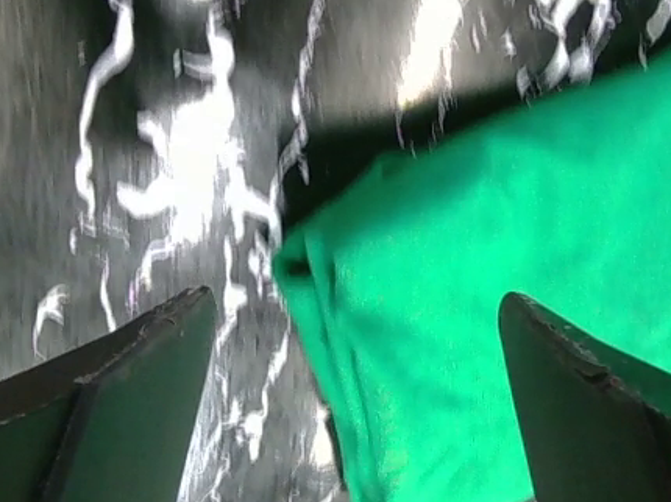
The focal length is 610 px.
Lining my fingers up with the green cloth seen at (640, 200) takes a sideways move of 4 in to the right.
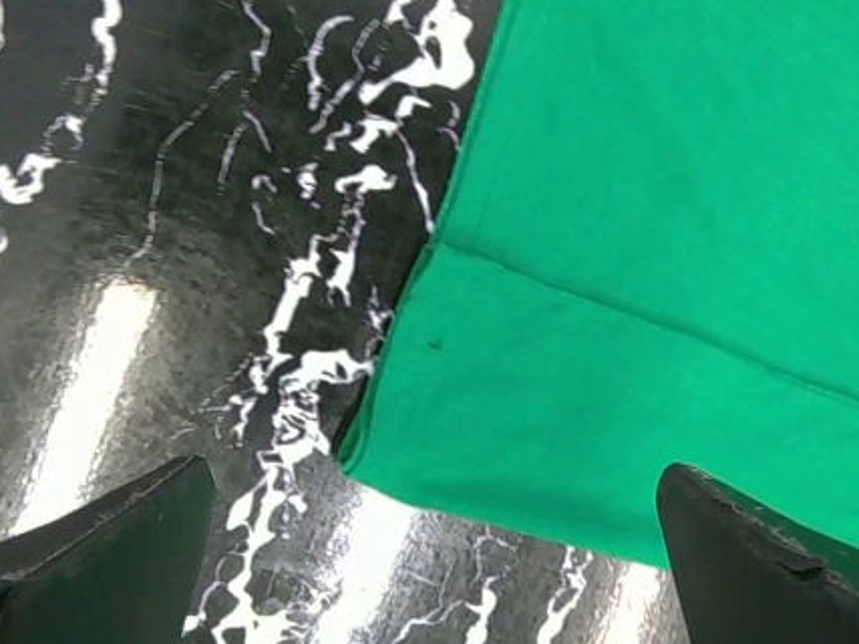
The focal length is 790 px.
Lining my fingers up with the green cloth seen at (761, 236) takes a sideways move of 6 in to the right.
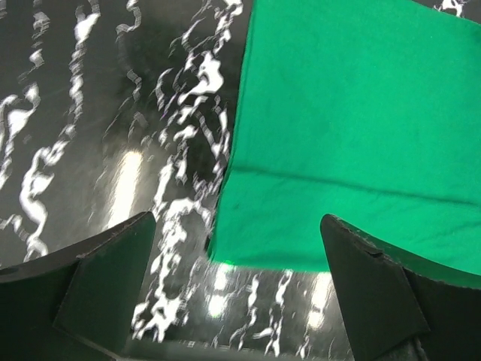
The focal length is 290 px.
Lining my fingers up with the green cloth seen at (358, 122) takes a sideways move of 5 in to the right.
